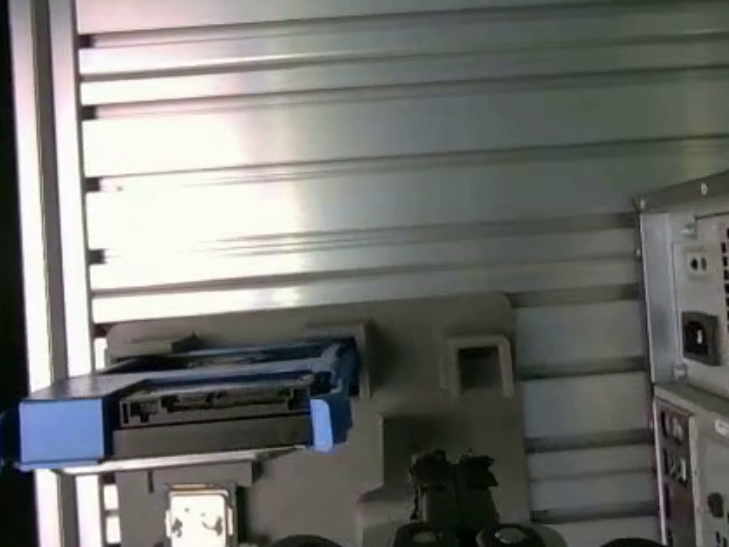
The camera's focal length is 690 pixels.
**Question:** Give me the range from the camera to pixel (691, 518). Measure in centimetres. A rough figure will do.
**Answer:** 32 centimetres

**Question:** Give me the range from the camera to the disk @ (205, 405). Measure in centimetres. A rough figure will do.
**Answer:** 23 centimetres

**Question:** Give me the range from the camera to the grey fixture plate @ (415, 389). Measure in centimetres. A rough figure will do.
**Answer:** 37 centimetres

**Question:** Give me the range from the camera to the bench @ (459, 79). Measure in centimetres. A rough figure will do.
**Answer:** 37 centimetres

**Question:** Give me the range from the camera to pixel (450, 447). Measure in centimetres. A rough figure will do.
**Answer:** 37 centimetres

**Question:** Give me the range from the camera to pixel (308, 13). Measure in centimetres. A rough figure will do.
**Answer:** 37 centimetres

